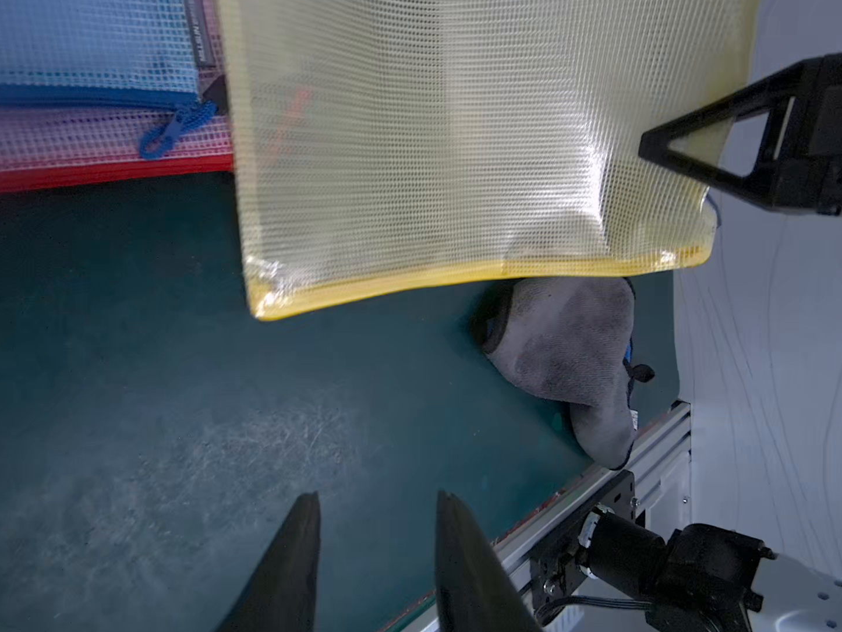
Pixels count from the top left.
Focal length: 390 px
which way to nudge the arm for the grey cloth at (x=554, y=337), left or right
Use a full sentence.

From the hand's current position, the grey cloth at (x=554, y=337) is to the right.

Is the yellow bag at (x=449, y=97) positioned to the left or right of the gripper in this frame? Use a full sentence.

To bring the tool in line with the yellow bag at (x=449, y=97), nudge it right.

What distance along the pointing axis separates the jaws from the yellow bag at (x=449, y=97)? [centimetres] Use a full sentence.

The forward distance from the fingertips along the gripper's pointing direction to the yellow bag at (x=449, y=97) is 17 centimetres.

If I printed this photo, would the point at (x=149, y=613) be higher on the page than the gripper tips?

No.

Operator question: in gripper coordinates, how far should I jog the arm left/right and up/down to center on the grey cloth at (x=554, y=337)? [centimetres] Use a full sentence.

Aligning the claw with the grey cloth at (x=554, y=337) in the gripper's own frame takes 14 centimetres to the right and 9 centimetres down.

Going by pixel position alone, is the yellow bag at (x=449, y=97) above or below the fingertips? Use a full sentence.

In the picture, the yellow bag at (x=449, y=97) is above the fingertips.

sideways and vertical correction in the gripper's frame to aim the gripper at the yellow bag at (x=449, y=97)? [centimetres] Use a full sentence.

Aligning the claw with the yellow bag at (x=449, y=97) in the tool frame takes 3 centimetres to the right and 9 centimetres up.

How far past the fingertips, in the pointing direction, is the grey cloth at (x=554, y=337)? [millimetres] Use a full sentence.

The forward offset of the grey cloth at (x=554, y=337) from the gripper's fingertips along the gripper's pointing direction is 224 millimetres.

